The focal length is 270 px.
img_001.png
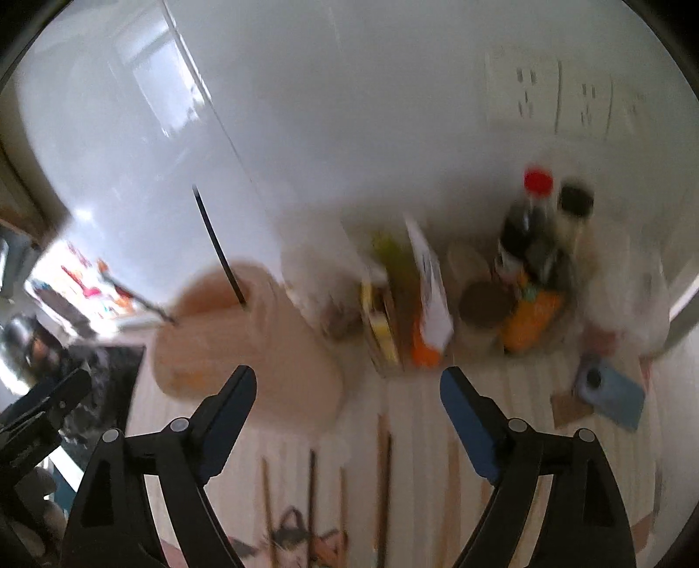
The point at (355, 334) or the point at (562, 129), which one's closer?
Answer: The point at (562, 129)
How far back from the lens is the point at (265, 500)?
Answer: 25.3 cm
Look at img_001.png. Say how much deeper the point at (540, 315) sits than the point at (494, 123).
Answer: 4.5 cm
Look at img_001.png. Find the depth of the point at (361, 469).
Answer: 27.3 cm
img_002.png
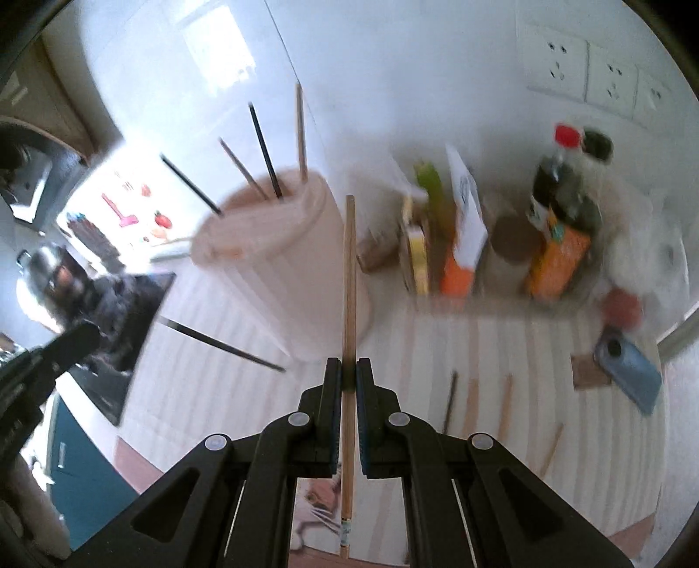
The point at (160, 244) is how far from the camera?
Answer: 51.9 cm
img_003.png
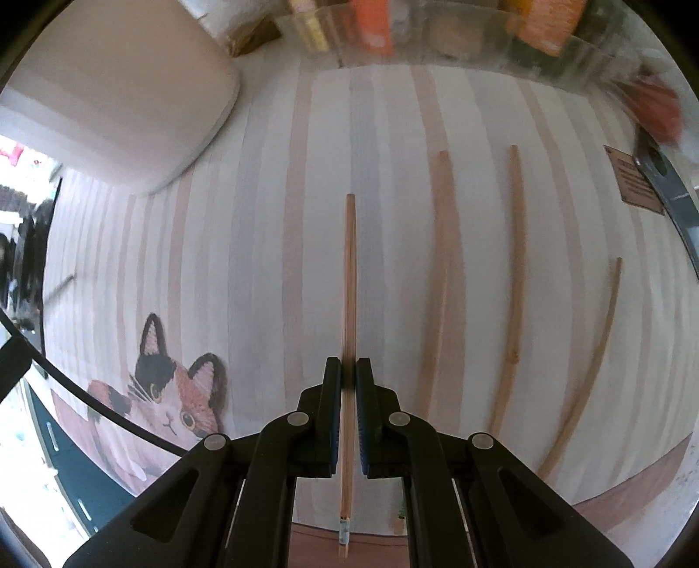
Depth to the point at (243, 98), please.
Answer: 16.1 cm
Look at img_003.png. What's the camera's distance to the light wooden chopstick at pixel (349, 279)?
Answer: 14.4 cm
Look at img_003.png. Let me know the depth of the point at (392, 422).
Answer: 7.3 cm
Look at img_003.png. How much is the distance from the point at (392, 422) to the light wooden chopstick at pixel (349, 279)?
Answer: 8.6 cm
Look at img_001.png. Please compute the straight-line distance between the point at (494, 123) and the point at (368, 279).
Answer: 19.1 cm
